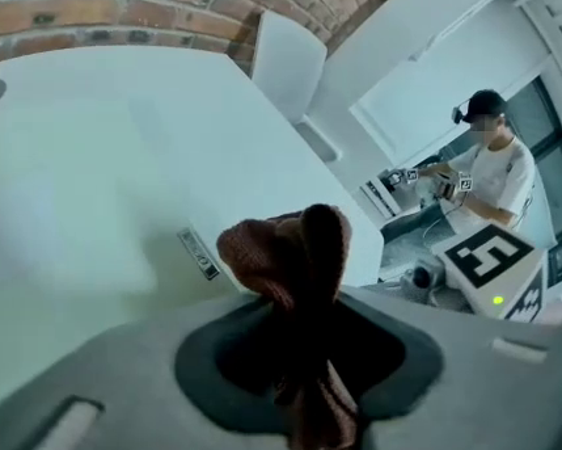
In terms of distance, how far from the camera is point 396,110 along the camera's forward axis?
1506mm

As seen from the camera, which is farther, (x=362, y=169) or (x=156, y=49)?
(x=362, y=169)

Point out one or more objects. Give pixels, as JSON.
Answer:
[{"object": "small label", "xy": [197, 252]}, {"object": "white shirt", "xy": [495, 175]}]

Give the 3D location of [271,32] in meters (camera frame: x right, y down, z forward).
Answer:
(-0.038, -0.487, 0.366)

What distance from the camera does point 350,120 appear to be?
792 mm

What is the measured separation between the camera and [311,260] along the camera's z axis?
0.318 feet

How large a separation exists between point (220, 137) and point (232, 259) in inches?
8.90

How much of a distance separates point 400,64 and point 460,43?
145.3cm

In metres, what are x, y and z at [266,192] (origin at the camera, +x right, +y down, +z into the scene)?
(-0.021, -0.046, 0.278)

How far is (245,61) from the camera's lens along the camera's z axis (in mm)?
492

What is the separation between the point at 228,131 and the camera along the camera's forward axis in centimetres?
28.2

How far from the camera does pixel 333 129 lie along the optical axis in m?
0.85

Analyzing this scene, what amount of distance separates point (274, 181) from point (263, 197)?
0.129ft

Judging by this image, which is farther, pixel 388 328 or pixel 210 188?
pixel 210 188

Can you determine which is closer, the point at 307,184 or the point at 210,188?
the point at 210,188

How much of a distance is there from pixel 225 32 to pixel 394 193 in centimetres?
107.5

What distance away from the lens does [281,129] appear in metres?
0.37

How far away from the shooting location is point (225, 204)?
0.23 m
